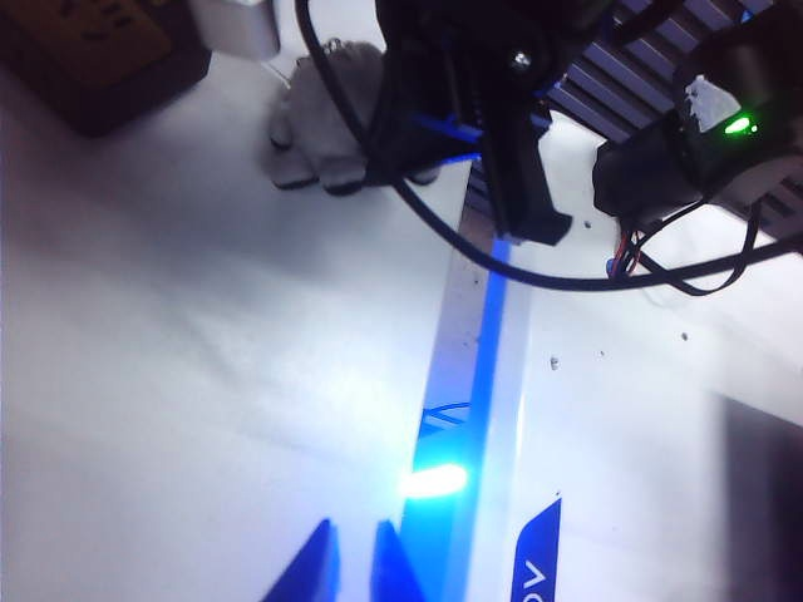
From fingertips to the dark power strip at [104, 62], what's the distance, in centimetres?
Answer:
21.0
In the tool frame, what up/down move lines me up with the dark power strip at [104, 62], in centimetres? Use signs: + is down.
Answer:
-5.4
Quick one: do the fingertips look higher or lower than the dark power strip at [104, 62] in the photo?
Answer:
lower
